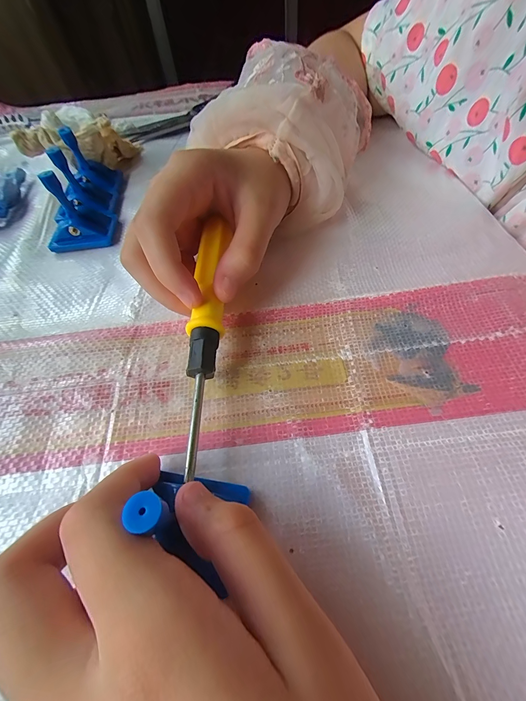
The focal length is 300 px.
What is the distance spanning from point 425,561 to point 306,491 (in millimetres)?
44

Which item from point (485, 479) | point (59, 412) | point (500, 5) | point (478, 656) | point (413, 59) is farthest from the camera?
point (413, 59)

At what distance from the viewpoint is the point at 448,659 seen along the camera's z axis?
0.284ft

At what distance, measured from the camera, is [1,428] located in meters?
0.138

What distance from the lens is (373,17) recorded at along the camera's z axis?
9.79 inches

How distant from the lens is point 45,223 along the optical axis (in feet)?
0.773

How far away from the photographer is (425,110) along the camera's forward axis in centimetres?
22.8

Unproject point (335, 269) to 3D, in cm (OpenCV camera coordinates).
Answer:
(4.5, -5.0, 18.3)

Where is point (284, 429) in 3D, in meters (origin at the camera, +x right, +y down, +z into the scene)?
(0.009, 0.035, 0.130)

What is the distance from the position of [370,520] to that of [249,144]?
19.8 centimetres

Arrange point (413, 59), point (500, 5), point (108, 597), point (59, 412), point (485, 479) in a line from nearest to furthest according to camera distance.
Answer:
point (108, 597) < point (485, 479) < point (59, 412) < point (500, 5) < point (413, 59)

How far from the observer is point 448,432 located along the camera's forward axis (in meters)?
0.124

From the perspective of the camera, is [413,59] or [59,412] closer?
[59,412]

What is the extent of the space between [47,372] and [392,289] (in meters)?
0.192

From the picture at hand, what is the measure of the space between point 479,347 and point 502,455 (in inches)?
2.05

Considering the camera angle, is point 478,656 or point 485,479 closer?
point 478,656

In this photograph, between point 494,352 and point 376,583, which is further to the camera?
point 494,352

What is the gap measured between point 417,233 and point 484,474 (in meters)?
0.150

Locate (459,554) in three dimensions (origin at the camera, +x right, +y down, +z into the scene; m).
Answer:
(0.067, 0.070, 0.102)

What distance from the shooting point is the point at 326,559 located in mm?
103

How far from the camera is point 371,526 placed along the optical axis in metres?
0.106

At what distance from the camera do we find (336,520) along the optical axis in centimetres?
10.9

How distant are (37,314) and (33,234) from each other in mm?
89
